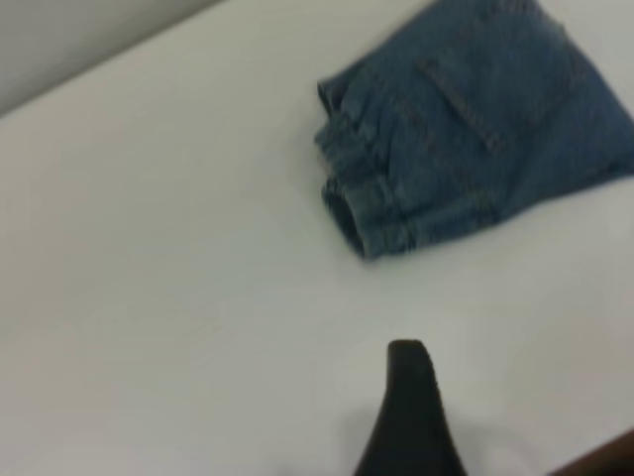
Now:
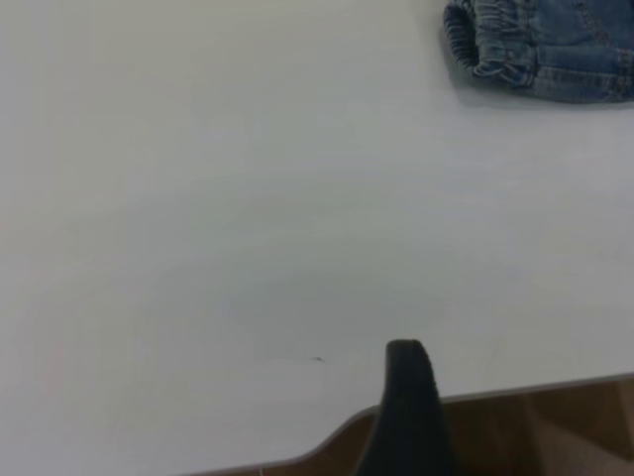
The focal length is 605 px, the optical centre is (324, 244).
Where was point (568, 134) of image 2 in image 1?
[459, 296]
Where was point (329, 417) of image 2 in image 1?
out of view
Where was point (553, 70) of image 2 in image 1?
[427, 236]
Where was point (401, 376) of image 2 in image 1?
on the gripper
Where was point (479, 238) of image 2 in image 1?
hidden
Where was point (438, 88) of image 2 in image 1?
[338, 283]
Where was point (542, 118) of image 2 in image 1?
[434, 286]
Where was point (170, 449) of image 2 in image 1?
out of view
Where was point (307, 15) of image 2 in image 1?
[196, 238]
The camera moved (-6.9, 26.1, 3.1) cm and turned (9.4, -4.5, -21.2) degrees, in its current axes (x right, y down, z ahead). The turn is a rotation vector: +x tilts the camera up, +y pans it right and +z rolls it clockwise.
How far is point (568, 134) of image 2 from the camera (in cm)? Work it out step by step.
In image 1: (459, 296)
Lens distortion: small
Corrected for the turn = (459, 296) rotated by (-9.4, 4.5, 21.2) degrees = (466, 456)
Shift in y = 456 - 134 = 322 px
Pixels from centre = 456 - 244 = 212 px
Depth = (focal length · move down - pixels from centre · move ahead) / shift = (605 · 26.1 - 212 · 3.1) / 322 = (15790.5 - 657.2) / 322 = 15133.3 / 322 = 47.0 cm
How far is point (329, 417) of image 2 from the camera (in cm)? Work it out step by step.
In image 1: out of view, so can't triangulate
Estimated depth ≈ 37.2 cm
